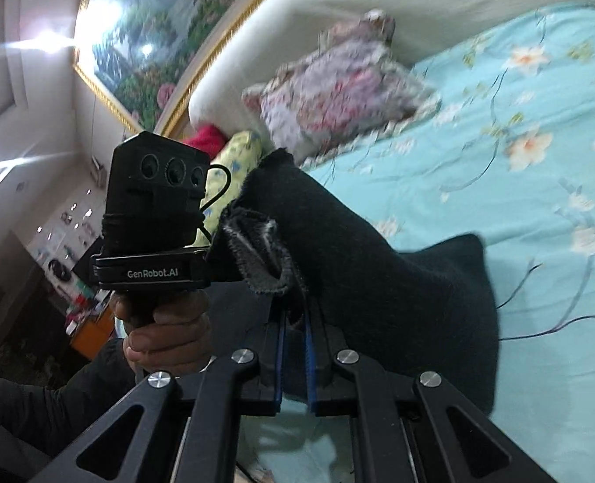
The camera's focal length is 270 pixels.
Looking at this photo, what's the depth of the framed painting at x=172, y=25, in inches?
I'd estimate 30.0 inches.
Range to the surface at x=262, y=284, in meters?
It's about 0.107 meters away.
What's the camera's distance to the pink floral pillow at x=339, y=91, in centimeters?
Roughly 47.8 centimeters from the viewpoint.
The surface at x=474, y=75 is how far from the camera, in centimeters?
Somewhere near 33.3 centimeters.
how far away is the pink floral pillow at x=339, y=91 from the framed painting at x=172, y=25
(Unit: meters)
They're about 0.891 meters apart.
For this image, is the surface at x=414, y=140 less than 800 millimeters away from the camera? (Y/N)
Y
